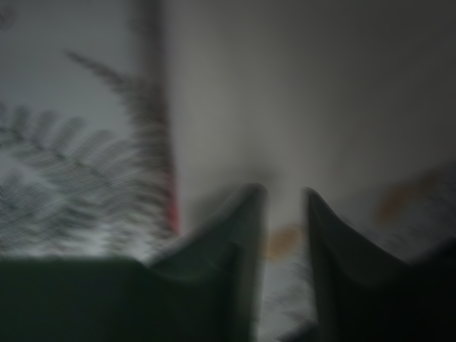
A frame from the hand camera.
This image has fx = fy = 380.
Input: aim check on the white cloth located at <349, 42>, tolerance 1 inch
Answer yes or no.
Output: No.
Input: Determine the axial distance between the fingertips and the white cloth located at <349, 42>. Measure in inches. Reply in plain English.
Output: Estimated 2.7 inches.
